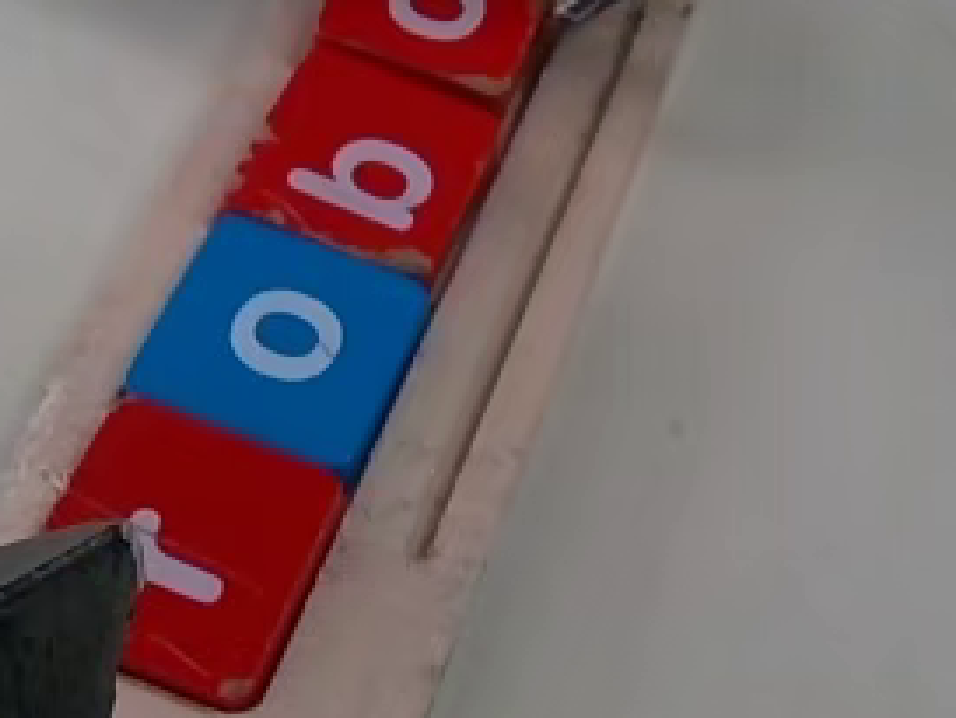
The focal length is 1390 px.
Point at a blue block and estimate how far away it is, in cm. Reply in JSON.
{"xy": [288, 337], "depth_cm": 17.9}
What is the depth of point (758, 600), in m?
0.180
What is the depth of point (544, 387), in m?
0.188
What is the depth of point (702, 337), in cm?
19.8
